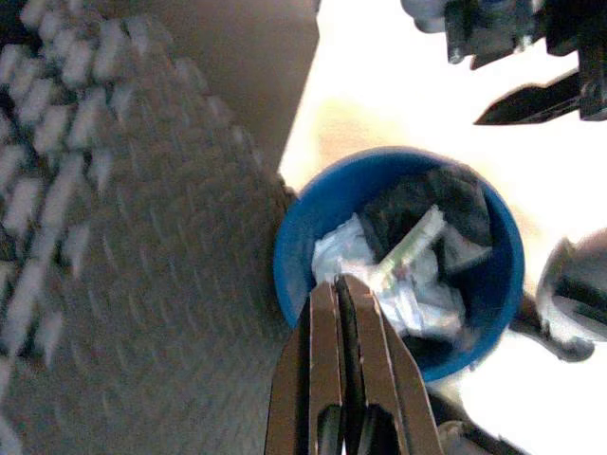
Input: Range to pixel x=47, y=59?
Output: The camera is 11.3 inches from pixel x=47, y=59.
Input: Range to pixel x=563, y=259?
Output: The camera is 14.2 inches from pixel x=563, y=259.
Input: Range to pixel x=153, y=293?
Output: The camera is 11.9 inches from pixel x=153, y=293.
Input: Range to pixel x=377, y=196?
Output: The camera is 23.7 inches from pixel x=377, y=196.
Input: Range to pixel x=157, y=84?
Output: The camera is 12.5 inches from pixel x=157, y=84.
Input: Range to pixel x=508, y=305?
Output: The camera is 17.2 inches from pixel x=508, y=305.
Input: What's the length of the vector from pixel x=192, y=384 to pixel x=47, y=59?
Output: Looks like 11.5 inches.
